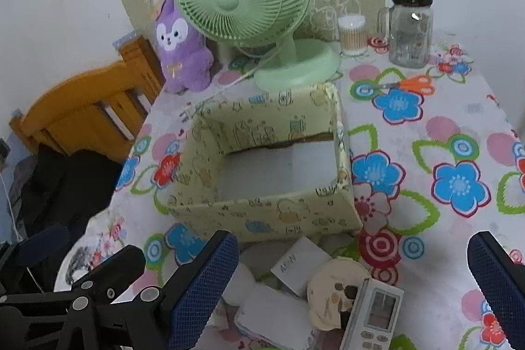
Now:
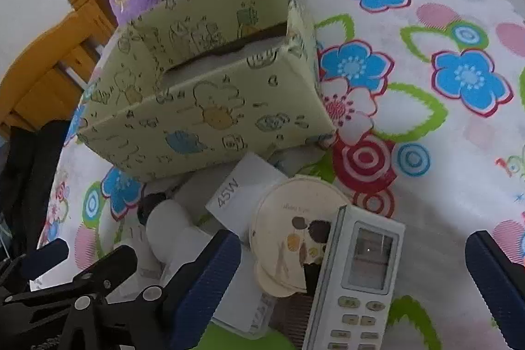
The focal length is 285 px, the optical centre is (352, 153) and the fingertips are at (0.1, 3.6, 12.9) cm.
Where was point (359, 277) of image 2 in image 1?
[374, 320]
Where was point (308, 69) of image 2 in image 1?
[351, 195]
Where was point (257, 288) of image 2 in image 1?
[310, 325]
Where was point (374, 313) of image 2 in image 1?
[381, 343]
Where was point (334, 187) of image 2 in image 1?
[360, 264]
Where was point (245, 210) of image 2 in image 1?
[302, 276]
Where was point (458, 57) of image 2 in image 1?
[453, 169]
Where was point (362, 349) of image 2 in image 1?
out of view
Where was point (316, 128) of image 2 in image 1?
[350, 226]
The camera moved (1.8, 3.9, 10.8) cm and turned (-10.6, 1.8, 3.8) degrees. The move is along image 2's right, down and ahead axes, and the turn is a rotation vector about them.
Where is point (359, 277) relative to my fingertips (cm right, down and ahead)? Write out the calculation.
Same point in image 1: (374, 320)
Lens distortion: too large to triangulate
Depth by eye ~ 15.0 cm
Right of the camera ~ 0.4 cm
Down from the camera ~ 7.0 cm
From the fingertips = (right, down, depth) - fingertips = (0.4, 7.0, 15.0) - (0.1, 3.6, 12.9) = (0.3, 3.4, 2.1) cm
Between the fingers? no
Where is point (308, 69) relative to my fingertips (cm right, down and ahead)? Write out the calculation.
Same point in image 1: (351, 195)
Lens distortion: small
Without the rotation = (351, 195) rotated by (10.6, -1.8, -3.8) degrees = (343, 142)
Shift in y = 142 - 69 = 73 px
Pixels from centre = 142 - 153 = -11 px
Depth = (focal length * move down - pixels from centre * move ahead) / shift = (285 * 3.9 - (-11) * 10.8) / 73 = (1111.5 - (-118.8)) / 73 = 1230.3 / 73 = 16.9 cm
Right of the camera ~ -2.7 cm
Down from the camera ~ -5.2 cm
From the fingertips = (right, down, depth) - fingertips = (-2.7, -5.2, 16.9) - (0.1, 3.6, 12.9) = (-2.8, -8.8, 4.0) cm
Between the fingers? no
